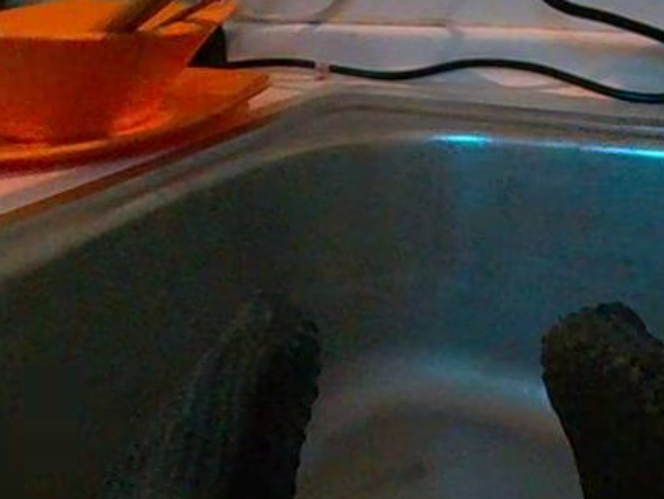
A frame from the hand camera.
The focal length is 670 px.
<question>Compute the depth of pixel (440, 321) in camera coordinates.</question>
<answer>15.1 inches</answer>
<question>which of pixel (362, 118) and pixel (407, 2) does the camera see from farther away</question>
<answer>pixel (407, 2)</answer>
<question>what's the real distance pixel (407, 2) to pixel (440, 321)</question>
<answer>8.5 inches</answer>
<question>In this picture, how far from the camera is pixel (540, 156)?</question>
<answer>13.3 inches</answer>
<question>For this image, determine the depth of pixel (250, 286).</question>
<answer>13.2 inches</answer>
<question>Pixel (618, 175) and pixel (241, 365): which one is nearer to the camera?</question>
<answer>pixel (241, 365)</answer>
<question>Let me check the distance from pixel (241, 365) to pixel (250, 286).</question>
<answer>10.1 inches</answer>
